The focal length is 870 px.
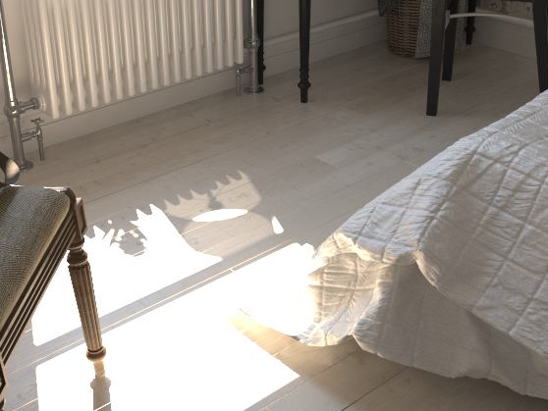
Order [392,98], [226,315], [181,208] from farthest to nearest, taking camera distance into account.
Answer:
[392,98]
[181,208]
[226,315]

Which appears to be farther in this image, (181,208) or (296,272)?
(181,208)

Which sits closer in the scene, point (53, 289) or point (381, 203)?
point (381, 203)

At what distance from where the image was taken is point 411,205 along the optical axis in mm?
1779

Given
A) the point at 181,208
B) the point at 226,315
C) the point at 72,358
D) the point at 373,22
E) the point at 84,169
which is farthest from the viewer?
the point at 373,22

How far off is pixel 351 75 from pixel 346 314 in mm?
1817

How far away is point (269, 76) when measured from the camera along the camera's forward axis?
3.50 meters

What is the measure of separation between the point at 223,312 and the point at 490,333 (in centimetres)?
65

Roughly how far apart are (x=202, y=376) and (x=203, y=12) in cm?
150

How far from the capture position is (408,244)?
172 cm

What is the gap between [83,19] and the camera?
2664 mm

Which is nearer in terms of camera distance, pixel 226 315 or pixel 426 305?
pixel 426 305

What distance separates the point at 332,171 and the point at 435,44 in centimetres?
64

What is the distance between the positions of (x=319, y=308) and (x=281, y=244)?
45cm

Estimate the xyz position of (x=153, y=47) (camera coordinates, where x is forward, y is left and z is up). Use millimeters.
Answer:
(2877, 404, 531)

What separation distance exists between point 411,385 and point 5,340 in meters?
0.89

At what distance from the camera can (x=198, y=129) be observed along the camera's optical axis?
3.04m

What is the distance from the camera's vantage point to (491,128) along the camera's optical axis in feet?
5.97

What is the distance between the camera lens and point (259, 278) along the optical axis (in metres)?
2.23

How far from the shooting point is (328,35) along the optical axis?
365 centimetres

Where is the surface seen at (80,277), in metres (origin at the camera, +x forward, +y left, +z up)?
(1.77, 0.39, -0.14)

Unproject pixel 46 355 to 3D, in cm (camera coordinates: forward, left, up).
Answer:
(197, 51, -33)

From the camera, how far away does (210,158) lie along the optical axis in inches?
112
